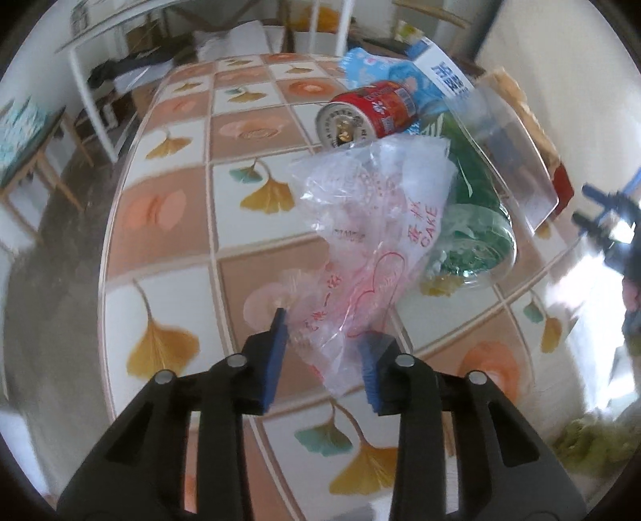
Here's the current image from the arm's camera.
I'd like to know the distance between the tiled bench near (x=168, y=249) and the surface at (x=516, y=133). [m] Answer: 0.327 m
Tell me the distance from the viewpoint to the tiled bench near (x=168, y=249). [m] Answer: 0.164 m
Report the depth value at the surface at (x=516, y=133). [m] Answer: 0.159 m
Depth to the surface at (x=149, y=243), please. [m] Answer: 0.163 m
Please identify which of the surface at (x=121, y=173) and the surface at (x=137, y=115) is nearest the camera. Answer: The surface at (x=121, y=173)
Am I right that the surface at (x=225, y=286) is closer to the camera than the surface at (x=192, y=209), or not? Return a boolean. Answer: True
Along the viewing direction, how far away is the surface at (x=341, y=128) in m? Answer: 0.195 m
